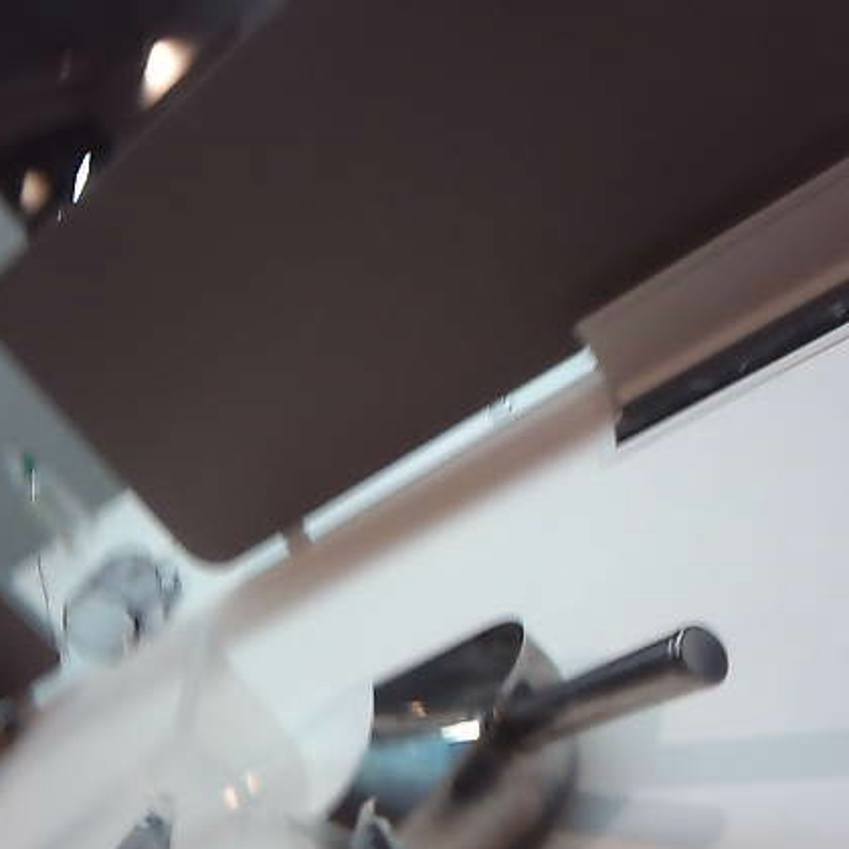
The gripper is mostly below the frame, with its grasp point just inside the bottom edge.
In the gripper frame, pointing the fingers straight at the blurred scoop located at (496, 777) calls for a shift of 63 mm right and 193 mm down.
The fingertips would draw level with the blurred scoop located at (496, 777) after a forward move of 176 mm.
